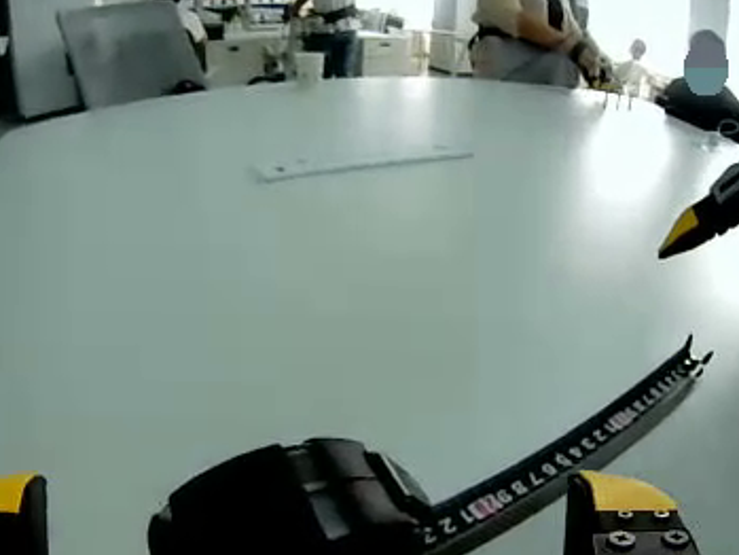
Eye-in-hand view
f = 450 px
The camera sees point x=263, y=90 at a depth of 0.955 metres.
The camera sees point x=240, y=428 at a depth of 0.213 metres.
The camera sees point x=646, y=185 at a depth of 0.609 metres.
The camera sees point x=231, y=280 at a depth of 0.321 metres.
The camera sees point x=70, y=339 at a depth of 0.248 metres.
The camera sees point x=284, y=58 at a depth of 2.648 metres.
